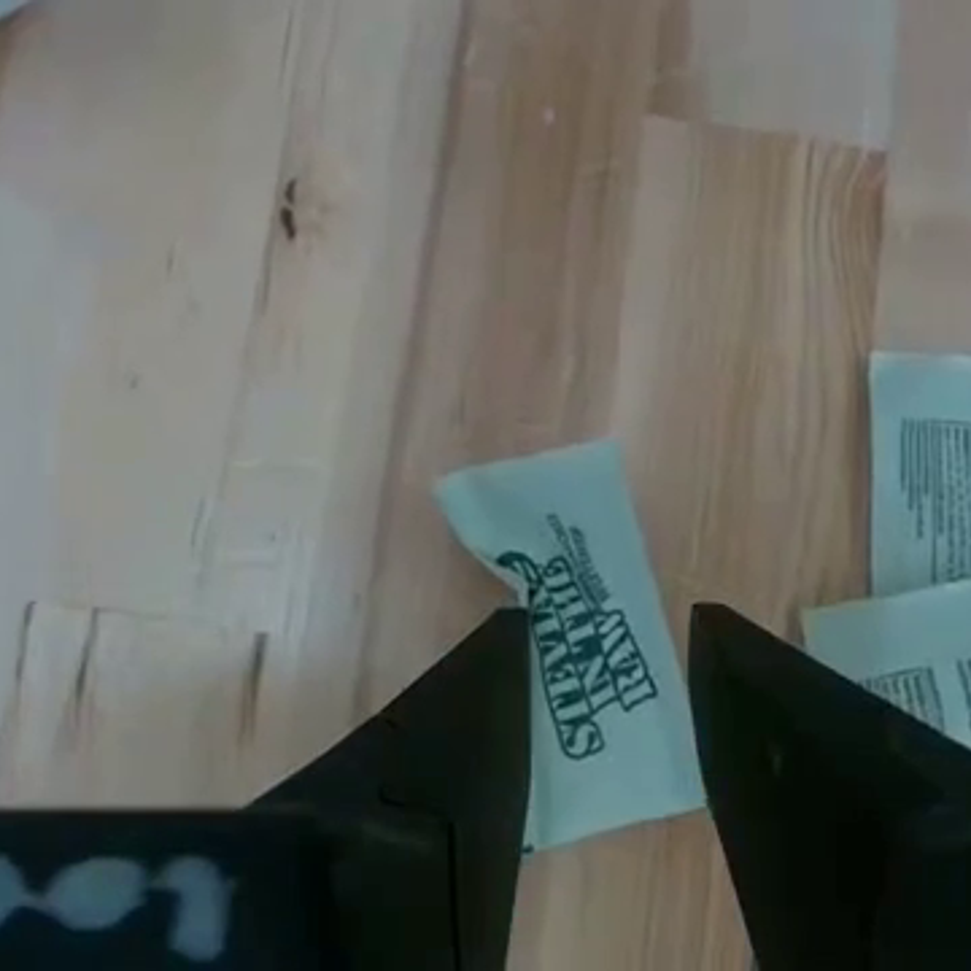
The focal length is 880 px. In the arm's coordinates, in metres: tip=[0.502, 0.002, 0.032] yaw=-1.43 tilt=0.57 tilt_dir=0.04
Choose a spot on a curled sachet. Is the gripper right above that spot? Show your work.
Curled sachet: at (575, 648)
Going straight down, the gripper lands at: (596, 654)
Error right in the picture: about -0.004 m
Error up in the picture: about 0.001 m
Picture right, in the arm's axes = (cos(yaw), sin(yaw)) = (cos(-1.43), sin(-1.43)) = (0.140, -0.990)
Picture up, in the arm's axes = (-sin(yaw), cos(yaw)) = (0.990, 0.140)
Move = error right * picture right + error up * picture up = -0.004 * (0.140, -0.990) + 0.001 * (0.990, 0.140) = (0.000, 0.004) m
Target = tip + move = (0.502, 0.002) + (0.000, 0.004) = (0.502, 0.006) m
Distance to move = sqrt(0.000^2 + 0.004^2) = 0.004 m
Lined up (within 0.02 m)? 0.004 < 0.02, so yes
